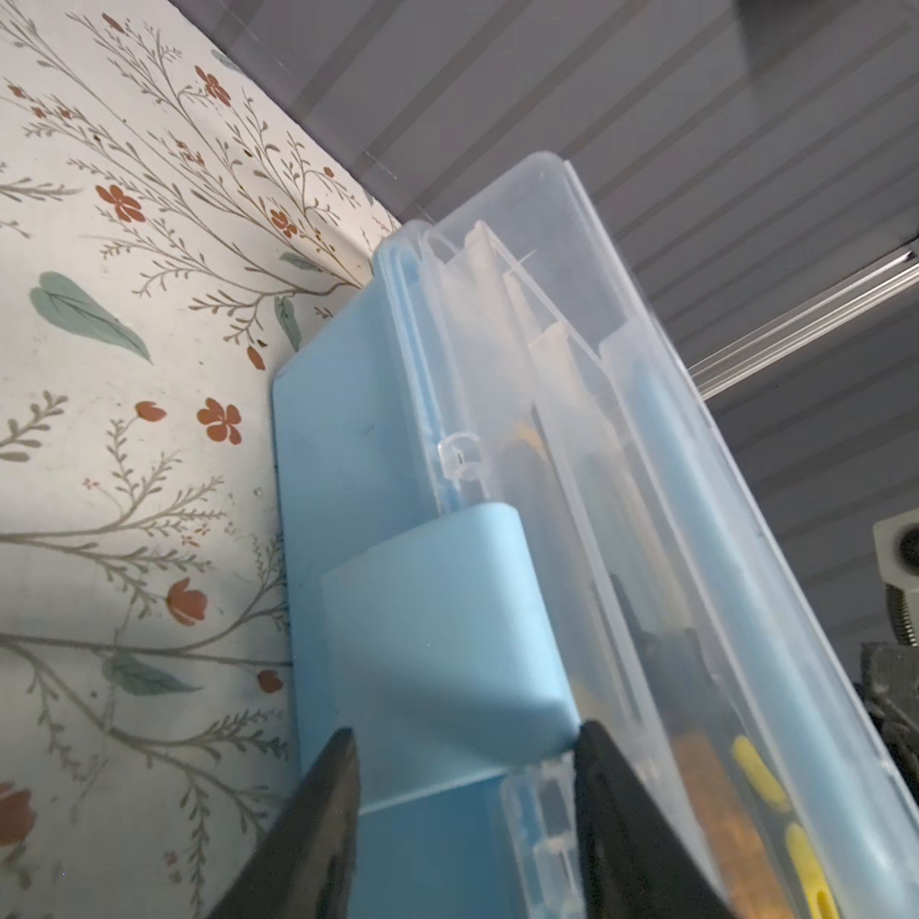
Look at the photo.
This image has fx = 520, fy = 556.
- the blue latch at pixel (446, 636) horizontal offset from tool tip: Left 0.003 meters.
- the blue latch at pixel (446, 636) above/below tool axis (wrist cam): Up 0.009 meters.
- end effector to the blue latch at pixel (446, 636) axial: 0.019 meters.
